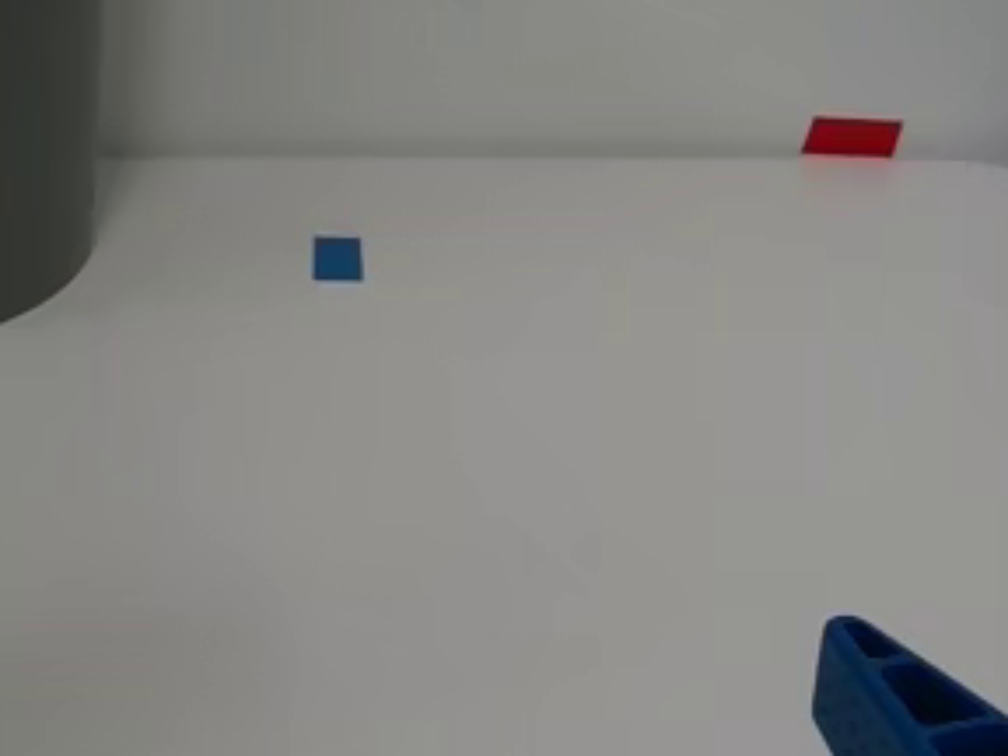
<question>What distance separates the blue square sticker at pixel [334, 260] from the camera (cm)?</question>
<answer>54.2 cm</answer>
